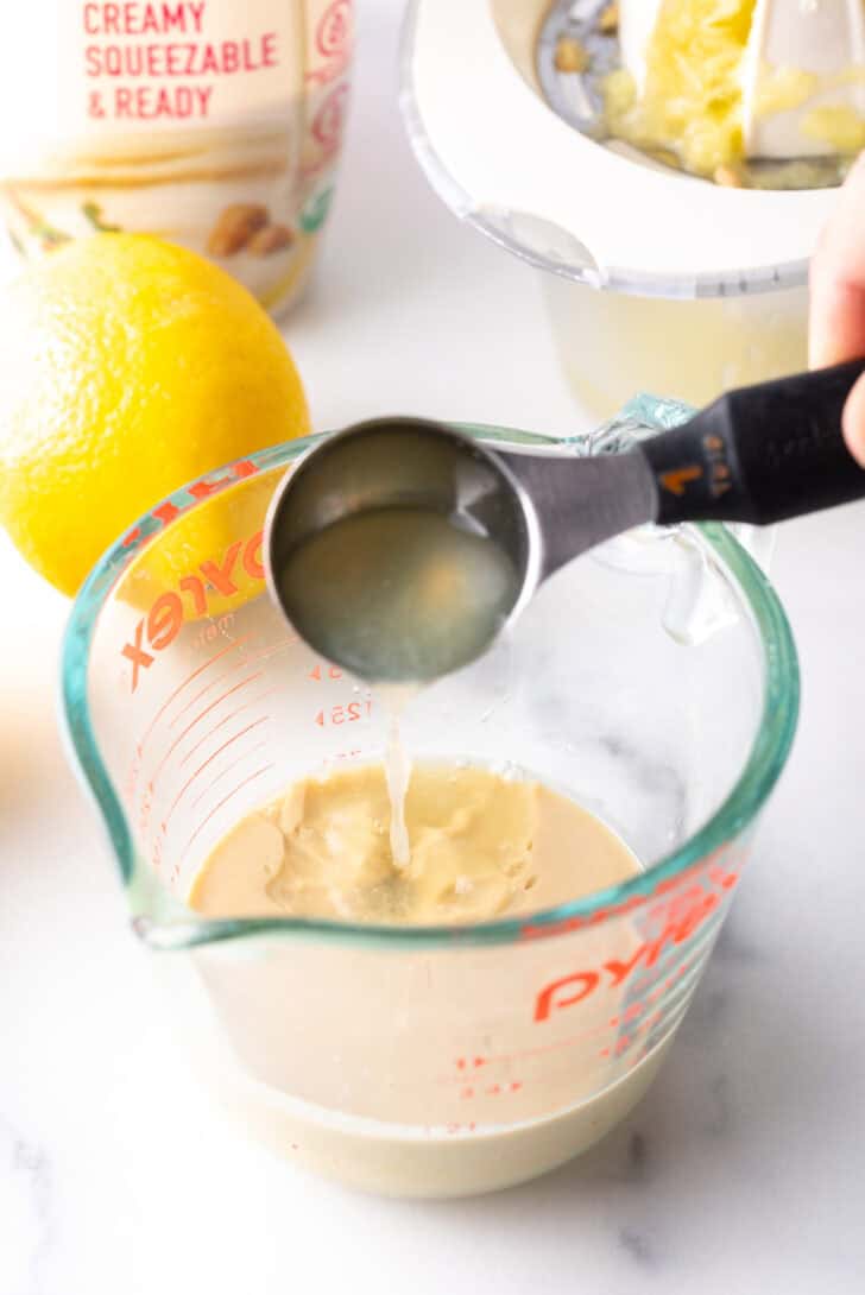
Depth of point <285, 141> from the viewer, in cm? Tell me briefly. Looking through the camera, point <285, 141> is about 54.2 centimetres away.
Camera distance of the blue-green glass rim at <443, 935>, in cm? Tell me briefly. Looking through the camera, the blue-green glass rim at <443, 935> is about 36.8 centimetres away.
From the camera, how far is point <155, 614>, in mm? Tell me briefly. Along the camera's viewing axis, point <155, 614> is 436 millimetres out.
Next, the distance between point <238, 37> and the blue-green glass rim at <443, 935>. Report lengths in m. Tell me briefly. As the crow flies, point <238, 37> to the blue-green glass rim at <443, 935> is 0.218 metres.
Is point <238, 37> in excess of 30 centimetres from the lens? yep
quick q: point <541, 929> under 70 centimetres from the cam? yep
